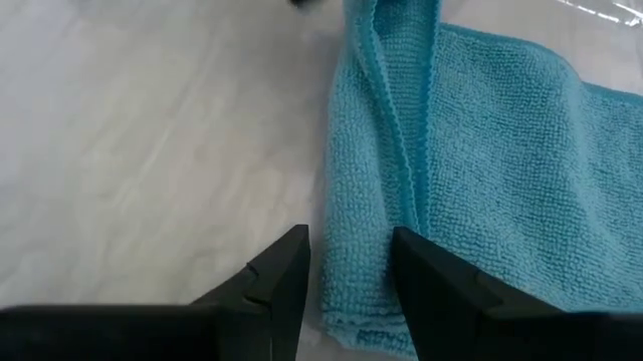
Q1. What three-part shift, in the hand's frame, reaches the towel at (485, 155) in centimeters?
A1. 5.7cm to the right; 1.9cm up; 3.3cm forward.

